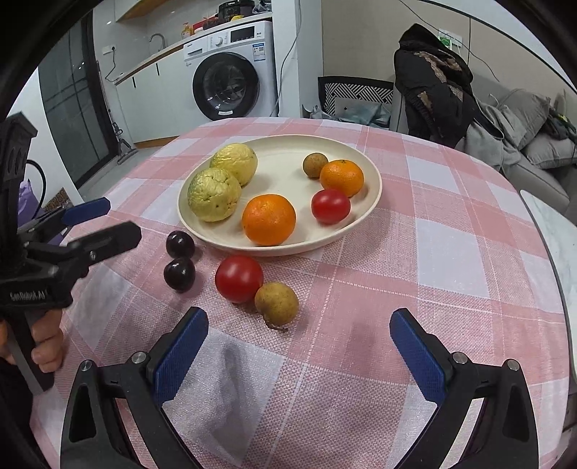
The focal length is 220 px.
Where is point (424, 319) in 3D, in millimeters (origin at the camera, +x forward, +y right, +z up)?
(126, 84, -47)

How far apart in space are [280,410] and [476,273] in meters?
0.182

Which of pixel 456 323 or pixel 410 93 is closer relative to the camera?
pixel 456 323

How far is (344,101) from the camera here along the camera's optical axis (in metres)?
1.320

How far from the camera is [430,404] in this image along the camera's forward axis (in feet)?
0.292

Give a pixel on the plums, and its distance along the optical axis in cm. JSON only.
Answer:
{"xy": [179, 274], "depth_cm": 13.8}

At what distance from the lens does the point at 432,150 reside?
0.298 m

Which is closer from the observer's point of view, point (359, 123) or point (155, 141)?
point (359, 123)

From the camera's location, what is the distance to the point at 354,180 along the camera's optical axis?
0.185m

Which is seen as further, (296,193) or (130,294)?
(296,193)

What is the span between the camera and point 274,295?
0.120 meters

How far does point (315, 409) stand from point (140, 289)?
0.530ft

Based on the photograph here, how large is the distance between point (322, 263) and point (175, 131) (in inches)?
74.91

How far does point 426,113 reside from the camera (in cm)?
57.7

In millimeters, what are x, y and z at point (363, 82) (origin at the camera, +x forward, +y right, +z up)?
(1161, 447, 1165)

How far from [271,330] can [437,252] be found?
5.78 inches

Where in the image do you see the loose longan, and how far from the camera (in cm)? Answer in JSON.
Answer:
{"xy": [277, 303], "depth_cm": 11.8}

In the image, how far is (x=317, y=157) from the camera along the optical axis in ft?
0.693

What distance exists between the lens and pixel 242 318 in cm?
13.5
